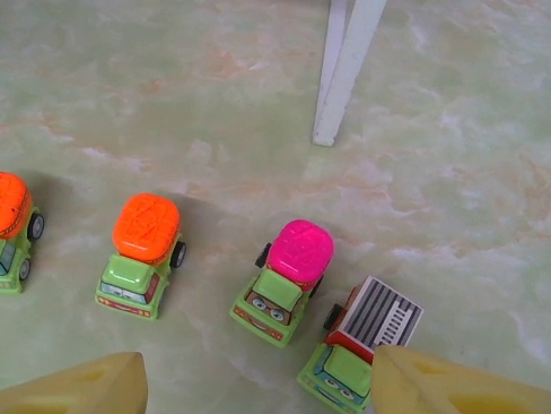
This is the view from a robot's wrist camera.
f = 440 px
**Camera distance of pixel (309,373)?**
That's 7.3 in.

**Determine whether pixel (121,287) or pixel (523,66) is closer to the camera.**
Pixel (121,287) is nearer.

**From the camera, how far is pixel (23,160)?**
It's about 9.2 in away.

**Find which of pixel (289,41) and pixel (339,385) lies farther from the camera.**
It's pixel (289,41).

**What depth would a depth sensor at the camera report for pixel (34,27)?**
Its depth is about 11.0 in.

**Distance from pixel (34,27) to pixel (23,160)?**
approx 4.2 in

**Judging from the image, how far is pixel (309,373) from pixel (121,287)?**
I'd say 3.4 in.

